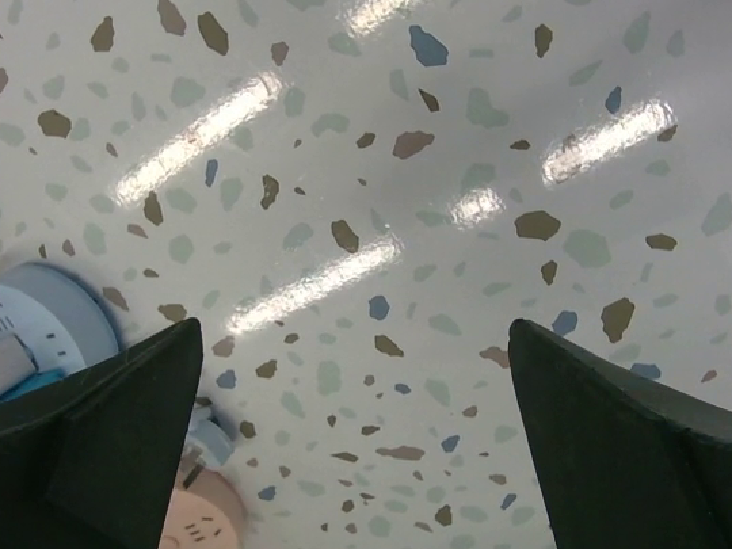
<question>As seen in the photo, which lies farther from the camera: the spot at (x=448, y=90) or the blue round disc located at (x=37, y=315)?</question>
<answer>The blue round disc located at (x=37, y=315)</answer>
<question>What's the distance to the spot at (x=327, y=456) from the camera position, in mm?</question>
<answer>About 362mm</answer>
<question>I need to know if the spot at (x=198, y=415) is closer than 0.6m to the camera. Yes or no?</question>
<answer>Yes</answer>
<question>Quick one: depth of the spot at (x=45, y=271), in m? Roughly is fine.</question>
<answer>About 0.33m</answer>
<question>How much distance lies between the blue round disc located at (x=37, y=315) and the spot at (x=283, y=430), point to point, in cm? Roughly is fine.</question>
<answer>About 17cm</answer>
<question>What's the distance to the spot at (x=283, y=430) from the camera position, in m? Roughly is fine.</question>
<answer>About 0.36m</answer>
